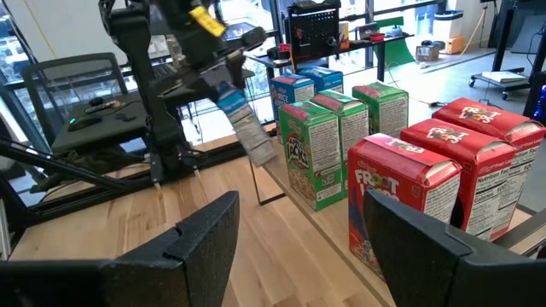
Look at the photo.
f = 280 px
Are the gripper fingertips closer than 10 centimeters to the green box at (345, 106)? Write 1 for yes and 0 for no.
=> 0
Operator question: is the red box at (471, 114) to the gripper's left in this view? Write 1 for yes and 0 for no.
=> 0
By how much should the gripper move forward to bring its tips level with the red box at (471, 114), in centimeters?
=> About 14.6 centimeters.
